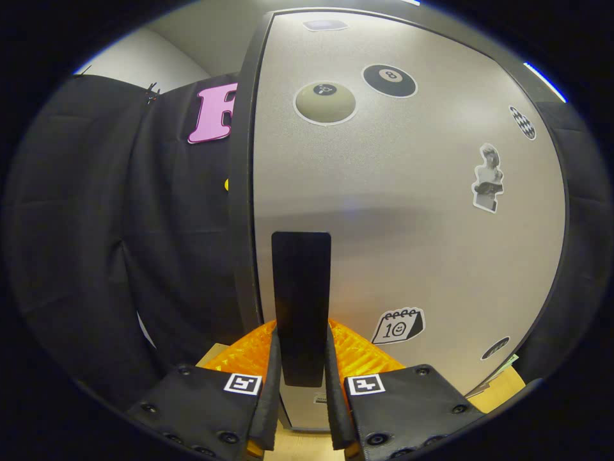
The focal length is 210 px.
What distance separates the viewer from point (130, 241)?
0.62 meters

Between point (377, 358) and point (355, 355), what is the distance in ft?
0.04

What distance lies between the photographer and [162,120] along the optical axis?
59.5 centimetres

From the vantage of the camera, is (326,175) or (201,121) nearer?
(326,175)

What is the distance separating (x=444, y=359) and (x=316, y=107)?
0.29 metres

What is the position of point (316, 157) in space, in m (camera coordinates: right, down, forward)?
(0.006, -0.055, 0.128)

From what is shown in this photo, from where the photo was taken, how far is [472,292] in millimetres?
126

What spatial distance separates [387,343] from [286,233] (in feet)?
0.45

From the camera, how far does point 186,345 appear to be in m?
0.72

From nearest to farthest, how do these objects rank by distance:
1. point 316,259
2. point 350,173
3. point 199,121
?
point 316,259, point 350,173, point 199,121

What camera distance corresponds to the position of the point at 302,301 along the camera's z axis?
10.3cm

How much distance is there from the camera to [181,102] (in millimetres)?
596

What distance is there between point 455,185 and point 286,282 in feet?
0.45

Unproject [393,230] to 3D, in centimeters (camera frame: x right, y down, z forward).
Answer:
(5.7, 0.0, 12.8)

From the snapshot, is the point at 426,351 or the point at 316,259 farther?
the point at 426,351

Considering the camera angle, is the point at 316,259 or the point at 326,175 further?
the point at 326,175

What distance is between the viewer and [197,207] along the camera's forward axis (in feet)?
2.13

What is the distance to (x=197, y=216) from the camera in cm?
65.2

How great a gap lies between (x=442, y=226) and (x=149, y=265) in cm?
91.3

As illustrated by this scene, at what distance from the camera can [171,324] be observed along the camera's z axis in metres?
0.69

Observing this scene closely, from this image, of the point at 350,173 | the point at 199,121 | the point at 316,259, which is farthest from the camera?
the point at 199,121

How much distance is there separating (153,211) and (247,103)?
0.74 m

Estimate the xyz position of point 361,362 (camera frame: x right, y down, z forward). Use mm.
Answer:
(26, 71, 77)
